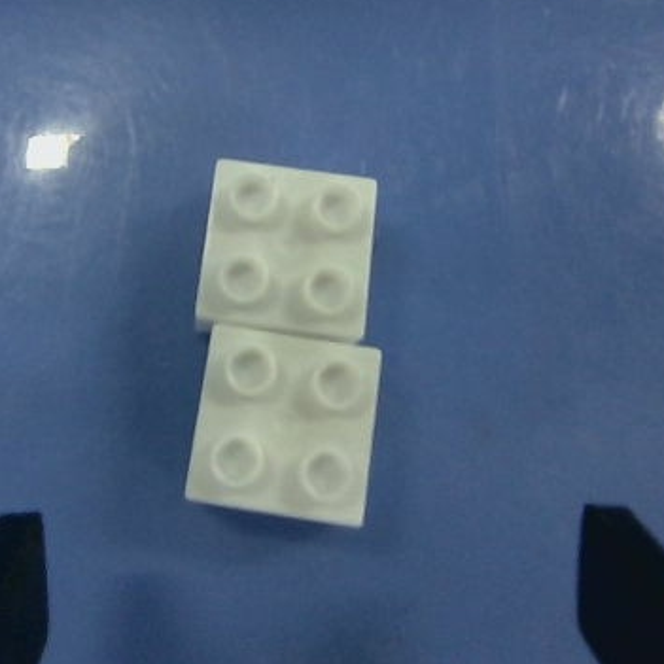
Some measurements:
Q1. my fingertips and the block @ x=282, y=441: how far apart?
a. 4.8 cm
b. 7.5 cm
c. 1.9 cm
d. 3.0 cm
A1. c

